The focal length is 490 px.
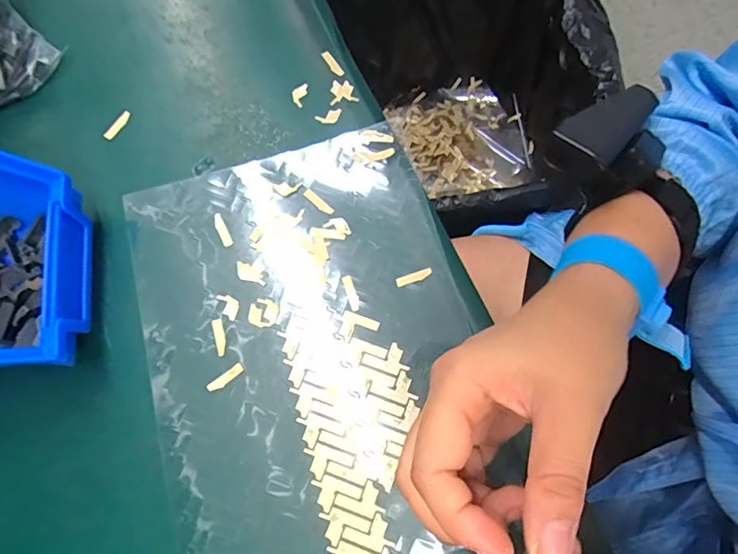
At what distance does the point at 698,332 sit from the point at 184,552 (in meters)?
0.29

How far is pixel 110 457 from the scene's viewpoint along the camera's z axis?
0.902 feet

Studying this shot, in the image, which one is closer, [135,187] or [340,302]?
[340,302]

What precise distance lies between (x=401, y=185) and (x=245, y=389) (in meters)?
0.15

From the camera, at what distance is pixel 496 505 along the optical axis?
192 millimetres

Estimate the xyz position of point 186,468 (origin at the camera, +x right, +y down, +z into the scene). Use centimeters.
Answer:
(-9.7, 10.3, 27.0)

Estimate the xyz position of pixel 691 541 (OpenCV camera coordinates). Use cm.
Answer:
(20.4, 16.7, 28.9)

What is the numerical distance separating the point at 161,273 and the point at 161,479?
4.57 inches

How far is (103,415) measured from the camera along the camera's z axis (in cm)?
28.2

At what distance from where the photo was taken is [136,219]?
313mm

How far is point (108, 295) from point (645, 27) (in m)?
1.49

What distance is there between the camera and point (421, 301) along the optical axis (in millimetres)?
285

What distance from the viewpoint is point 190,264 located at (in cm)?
30.3

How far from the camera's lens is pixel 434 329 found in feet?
0.92

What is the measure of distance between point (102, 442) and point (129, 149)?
0.18 meters

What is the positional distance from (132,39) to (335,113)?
0.16m

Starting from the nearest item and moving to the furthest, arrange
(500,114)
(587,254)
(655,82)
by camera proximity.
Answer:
(587,254), (500,114), (655,82)

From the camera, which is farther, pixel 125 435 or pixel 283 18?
pixel 283 18

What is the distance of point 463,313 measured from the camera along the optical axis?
279 mm

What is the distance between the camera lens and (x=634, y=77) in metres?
1.23

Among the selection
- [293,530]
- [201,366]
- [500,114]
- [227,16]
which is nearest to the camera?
[293,530]

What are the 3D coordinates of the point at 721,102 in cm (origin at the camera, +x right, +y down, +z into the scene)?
(18.1, -9.0, 23.3)

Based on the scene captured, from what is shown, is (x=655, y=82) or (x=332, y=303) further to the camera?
(x=655, y=82)
